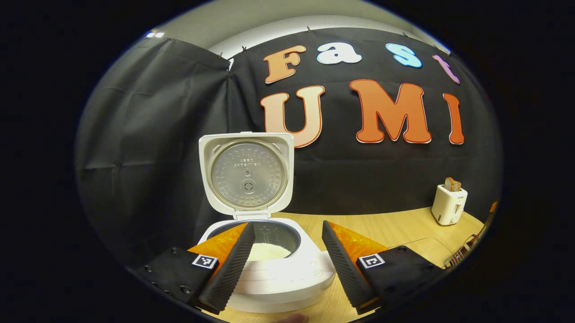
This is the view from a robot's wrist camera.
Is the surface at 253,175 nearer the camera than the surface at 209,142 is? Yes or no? No
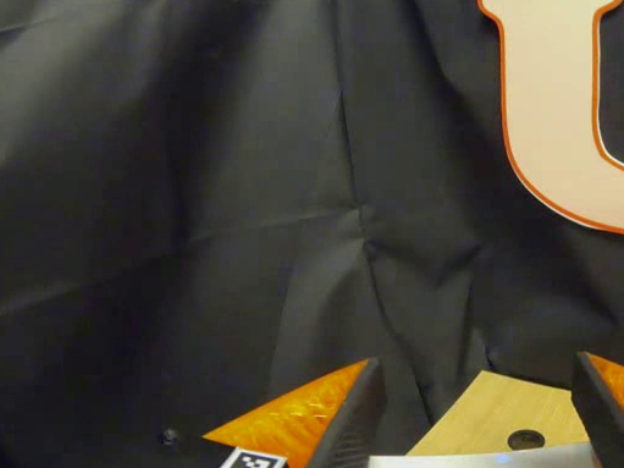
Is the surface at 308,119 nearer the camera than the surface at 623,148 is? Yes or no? No
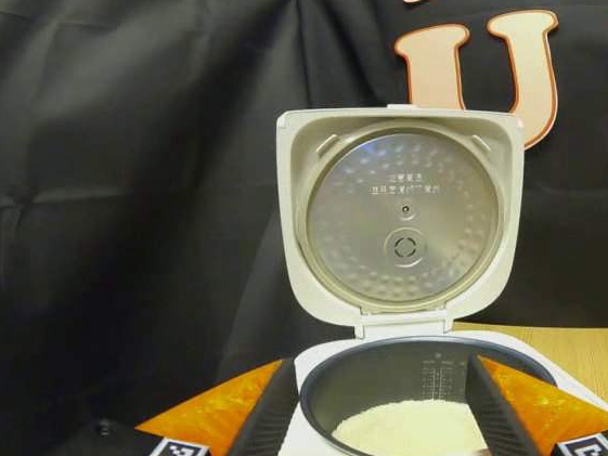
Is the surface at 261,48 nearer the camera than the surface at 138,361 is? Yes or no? No
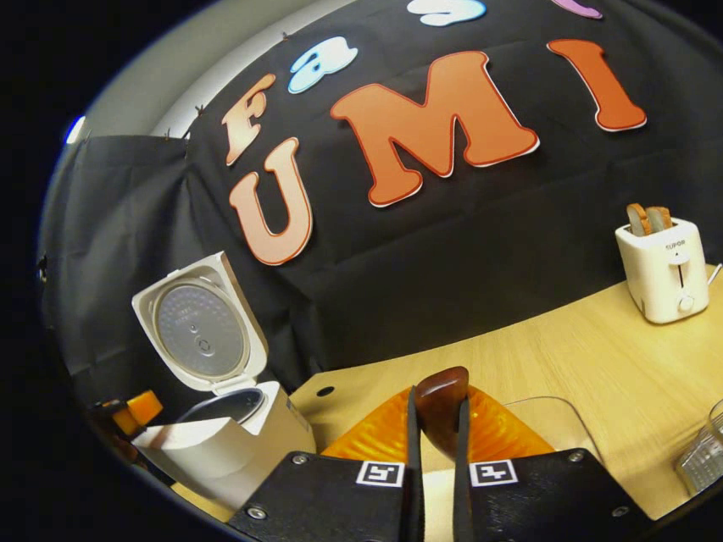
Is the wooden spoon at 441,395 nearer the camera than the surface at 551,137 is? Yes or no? Yes
